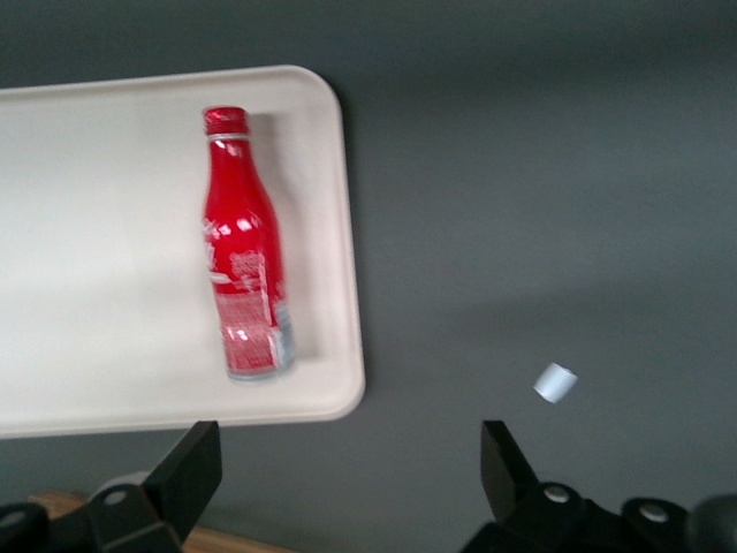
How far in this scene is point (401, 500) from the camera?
39.1cm

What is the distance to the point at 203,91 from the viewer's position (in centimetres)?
31.4

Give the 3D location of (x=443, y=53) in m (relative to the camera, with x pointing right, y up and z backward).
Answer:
(0.049, 0.156, -0.308)

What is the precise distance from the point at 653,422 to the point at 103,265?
0.47m

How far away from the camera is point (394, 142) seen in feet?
1.05

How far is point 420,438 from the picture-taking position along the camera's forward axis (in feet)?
1.23

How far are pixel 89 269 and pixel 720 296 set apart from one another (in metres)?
0.49

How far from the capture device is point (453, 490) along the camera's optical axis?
38.7 centimetres

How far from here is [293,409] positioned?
367 mm

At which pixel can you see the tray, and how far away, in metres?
(105,232), 0.337 metres

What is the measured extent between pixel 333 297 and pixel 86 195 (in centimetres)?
20.0

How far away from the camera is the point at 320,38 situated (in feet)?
1.00

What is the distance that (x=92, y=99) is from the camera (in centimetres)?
31.4

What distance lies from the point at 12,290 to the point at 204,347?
0.16m

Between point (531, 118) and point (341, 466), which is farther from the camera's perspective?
point (341, 466)

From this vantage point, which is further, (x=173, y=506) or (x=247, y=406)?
(x=247, y=406)

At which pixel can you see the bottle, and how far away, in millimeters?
(244,264), 294 millimeters

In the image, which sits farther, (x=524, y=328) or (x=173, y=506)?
(x=524, y=328)

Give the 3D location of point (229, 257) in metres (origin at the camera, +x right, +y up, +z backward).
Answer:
(-0.095, 0.013, -0.291)
